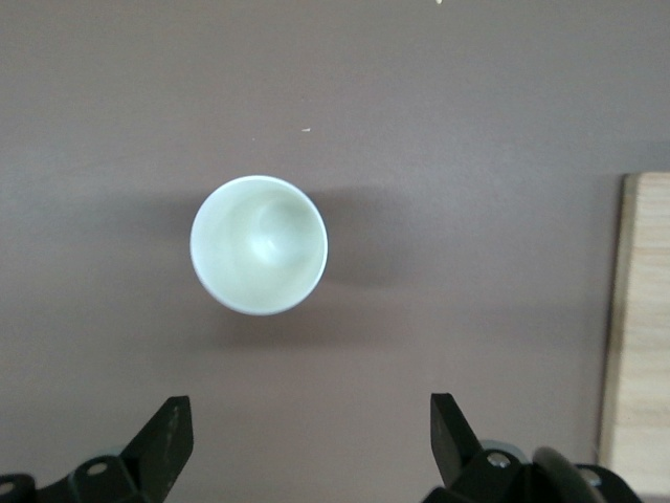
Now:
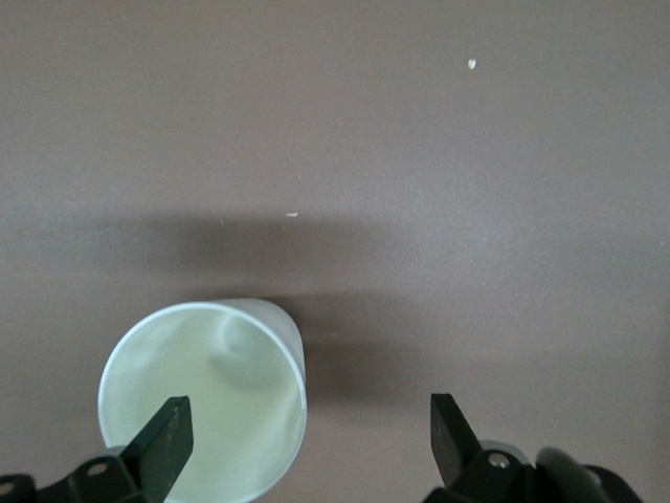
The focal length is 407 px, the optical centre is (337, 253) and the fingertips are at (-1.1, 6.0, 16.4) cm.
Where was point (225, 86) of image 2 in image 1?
[245, 28]
